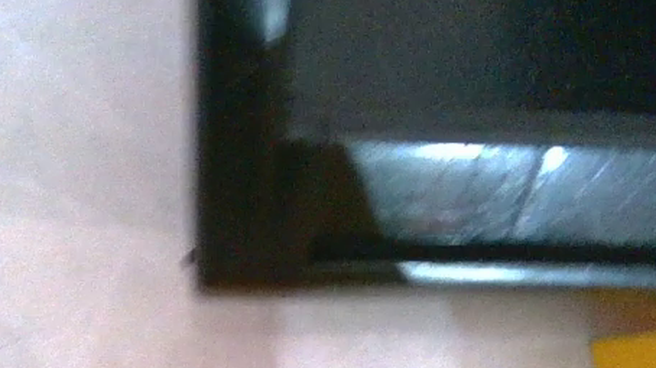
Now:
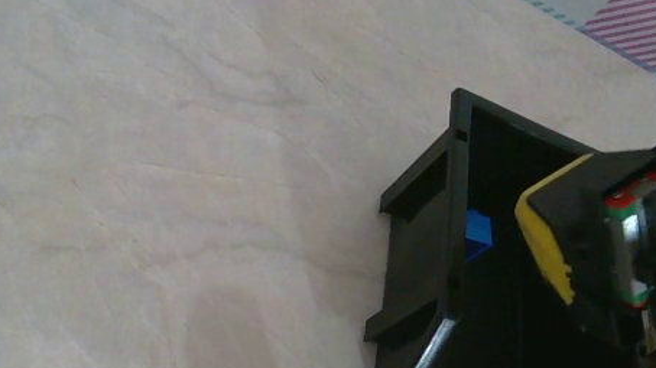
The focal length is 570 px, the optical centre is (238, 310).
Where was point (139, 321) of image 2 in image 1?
out of view
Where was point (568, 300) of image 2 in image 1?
moved
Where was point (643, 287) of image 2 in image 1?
out of view
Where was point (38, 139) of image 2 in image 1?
out of view
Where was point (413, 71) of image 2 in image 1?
out of view
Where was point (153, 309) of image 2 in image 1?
out of view
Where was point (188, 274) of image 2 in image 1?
out of view
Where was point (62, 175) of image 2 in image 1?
out of view
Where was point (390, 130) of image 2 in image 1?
out of view
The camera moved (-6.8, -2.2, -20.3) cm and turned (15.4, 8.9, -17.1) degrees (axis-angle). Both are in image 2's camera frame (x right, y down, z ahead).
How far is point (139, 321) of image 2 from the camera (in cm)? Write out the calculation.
In image 1: out of view, so can't triangulate
Depth ≈ 28.9 cm
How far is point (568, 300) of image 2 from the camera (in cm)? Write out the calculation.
In image 1: it moved, so can't triangulate
Depth ≈ 22.9 cm
